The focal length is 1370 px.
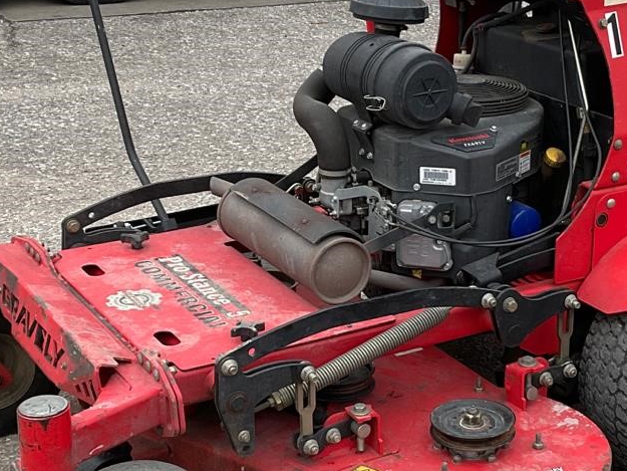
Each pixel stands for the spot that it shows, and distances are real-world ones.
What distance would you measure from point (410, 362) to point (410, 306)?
1.47 feet

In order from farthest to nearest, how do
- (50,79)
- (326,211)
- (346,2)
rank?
(346,2) → (50,79) → (326,211)

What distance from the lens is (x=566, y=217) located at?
147 inches

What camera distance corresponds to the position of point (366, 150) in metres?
3.77

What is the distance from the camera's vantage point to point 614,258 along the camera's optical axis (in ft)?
12.0

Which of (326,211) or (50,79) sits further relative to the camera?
(50,79)

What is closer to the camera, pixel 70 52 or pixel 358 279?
pixel 358 279

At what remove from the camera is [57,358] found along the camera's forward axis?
132 inches

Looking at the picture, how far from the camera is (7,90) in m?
7.83

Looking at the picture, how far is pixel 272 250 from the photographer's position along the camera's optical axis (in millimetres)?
3542

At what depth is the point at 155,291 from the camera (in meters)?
3.58

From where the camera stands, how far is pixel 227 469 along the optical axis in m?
3.28

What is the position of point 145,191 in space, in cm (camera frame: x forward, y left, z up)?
(409, 49, 13)

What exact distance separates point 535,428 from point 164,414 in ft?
3.04

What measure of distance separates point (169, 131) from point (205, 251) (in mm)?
3290

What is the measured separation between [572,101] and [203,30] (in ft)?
19.1

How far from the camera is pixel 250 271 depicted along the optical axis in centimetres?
372

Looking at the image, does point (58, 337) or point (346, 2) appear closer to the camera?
point (58, 337)

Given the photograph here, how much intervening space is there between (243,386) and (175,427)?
0.57ft

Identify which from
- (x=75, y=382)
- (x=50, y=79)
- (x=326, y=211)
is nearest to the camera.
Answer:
(x=75, y=382)

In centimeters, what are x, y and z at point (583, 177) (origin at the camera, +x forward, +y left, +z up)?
(380, -75, 16)

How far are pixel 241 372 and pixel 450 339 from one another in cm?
69

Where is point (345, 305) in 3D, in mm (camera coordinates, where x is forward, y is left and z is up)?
(3258, -77, -166)
